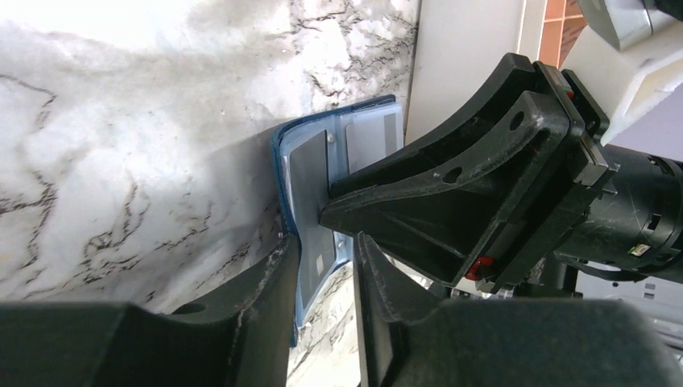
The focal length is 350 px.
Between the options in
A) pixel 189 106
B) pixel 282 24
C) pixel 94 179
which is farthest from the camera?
pixel 282 24

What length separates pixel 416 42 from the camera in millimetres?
286

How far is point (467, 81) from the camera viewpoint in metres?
0.253

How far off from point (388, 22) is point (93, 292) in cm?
23.5

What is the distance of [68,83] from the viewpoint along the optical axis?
102mm

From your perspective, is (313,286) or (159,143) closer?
(159,143)

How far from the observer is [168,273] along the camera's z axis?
0.137 m

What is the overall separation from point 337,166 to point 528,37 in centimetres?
24.1

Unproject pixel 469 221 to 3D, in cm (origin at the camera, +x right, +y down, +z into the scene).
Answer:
(5.9, 1.1, 16.5)

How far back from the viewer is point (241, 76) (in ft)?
0.500

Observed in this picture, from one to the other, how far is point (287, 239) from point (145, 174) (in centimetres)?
5.6

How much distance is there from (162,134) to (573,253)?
18.3 centimetres

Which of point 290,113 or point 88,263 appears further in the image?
point 290,113

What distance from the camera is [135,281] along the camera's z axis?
12.7cm

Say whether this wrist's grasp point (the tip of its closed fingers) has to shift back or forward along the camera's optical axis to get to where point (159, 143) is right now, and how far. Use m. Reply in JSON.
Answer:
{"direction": "back", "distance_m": 0.022}

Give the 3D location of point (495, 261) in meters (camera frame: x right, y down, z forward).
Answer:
(0.073, 0.031, 0.169)

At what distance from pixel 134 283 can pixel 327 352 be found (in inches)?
6.05

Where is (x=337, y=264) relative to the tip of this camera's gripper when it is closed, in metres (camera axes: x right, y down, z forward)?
(0.003, 0.025, 0.079)

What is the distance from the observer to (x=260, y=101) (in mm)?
163

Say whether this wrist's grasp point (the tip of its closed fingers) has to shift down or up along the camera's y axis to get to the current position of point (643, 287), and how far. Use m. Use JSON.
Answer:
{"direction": "down", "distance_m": 0.082}

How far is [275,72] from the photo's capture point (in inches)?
6.62

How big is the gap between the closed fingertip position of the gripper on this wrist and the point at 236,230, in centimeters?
4.5

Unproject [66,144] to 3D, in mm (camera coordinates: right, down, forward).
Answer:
(-84, -16, 104)

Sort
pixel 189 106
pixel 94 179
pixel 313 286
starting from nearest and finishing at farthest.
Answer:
pixel 94 179
pixel 189 106
pixel 313 286

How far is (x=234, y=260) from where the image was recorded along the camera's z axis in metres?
0.164

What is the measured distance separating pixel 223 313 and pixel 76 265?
0.077 m
